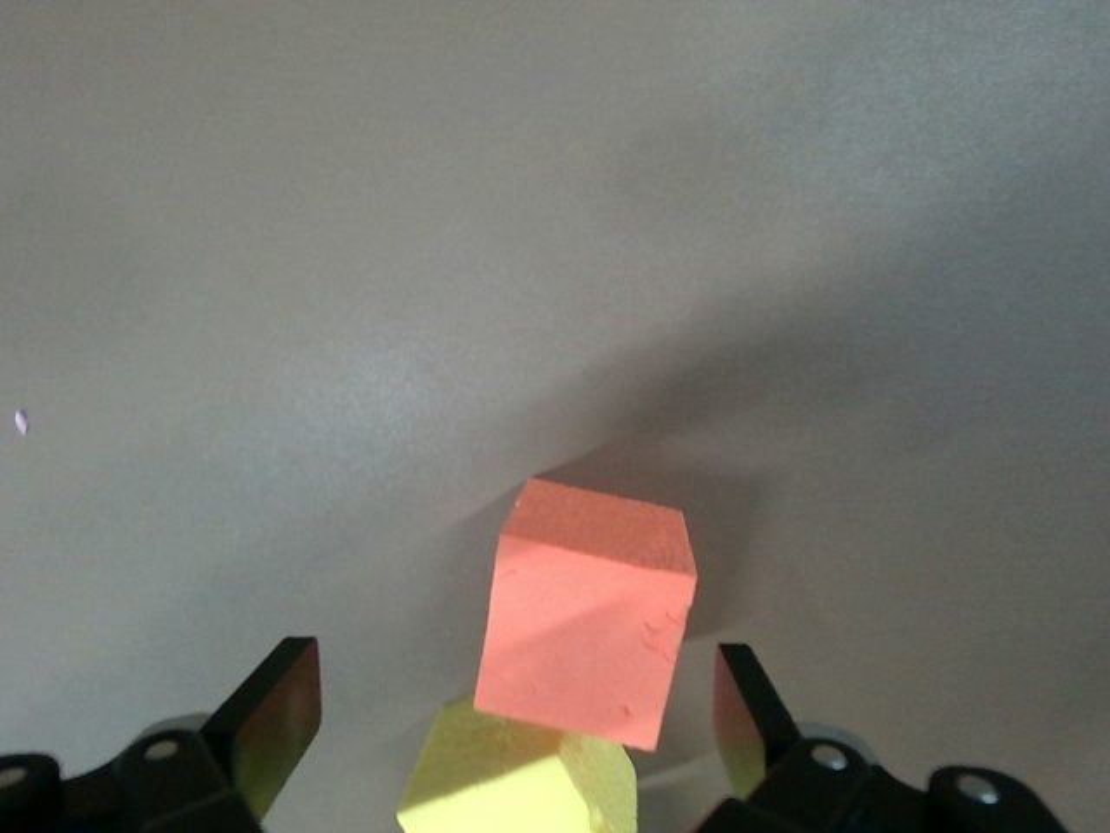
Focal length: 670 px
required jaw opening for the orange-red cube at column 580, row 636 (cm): 6.0
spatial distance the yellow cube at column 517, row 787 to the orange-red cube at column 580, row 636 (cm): 6.0
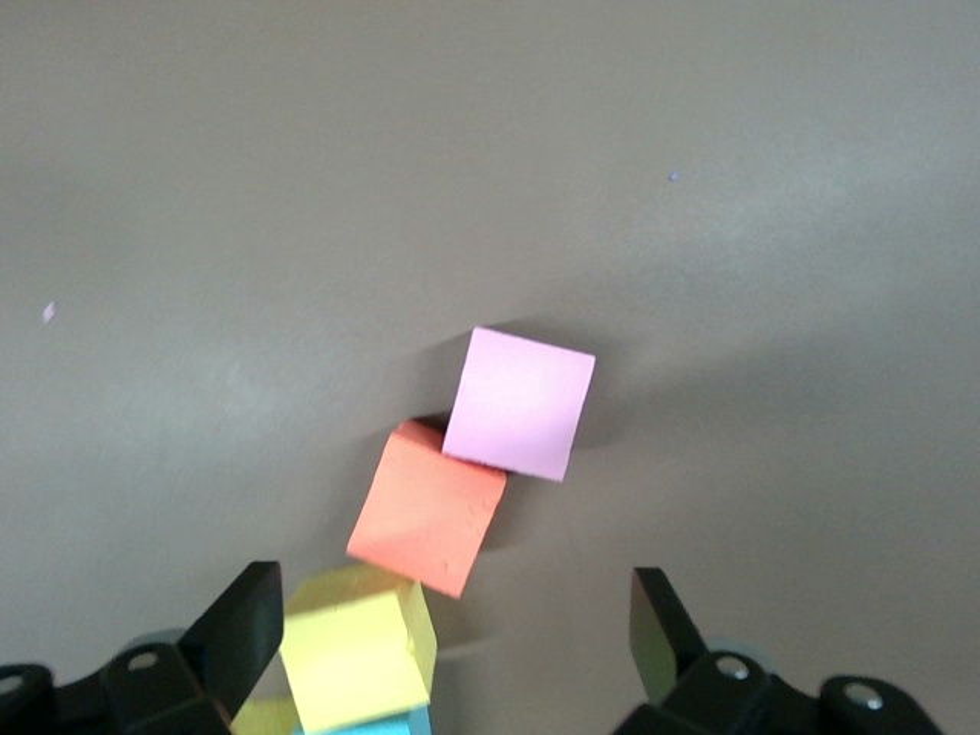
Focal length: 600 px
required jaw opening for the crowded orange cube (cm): 5.9
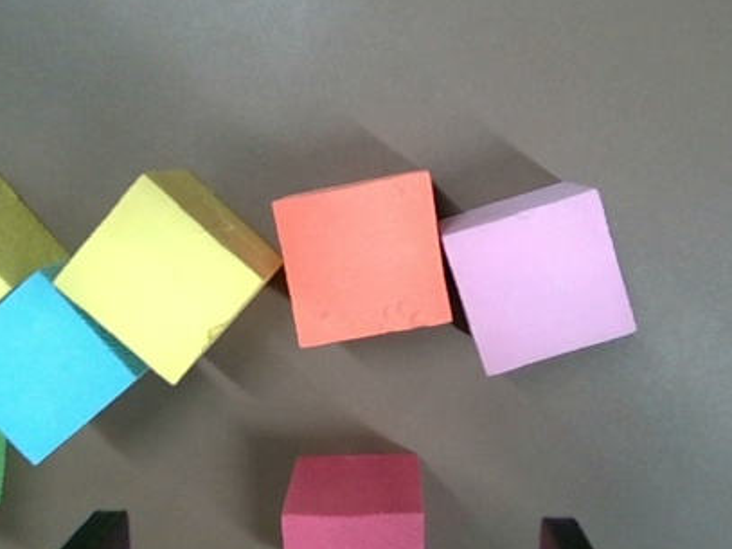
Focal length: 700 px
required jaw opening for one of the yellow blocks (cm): 6.3
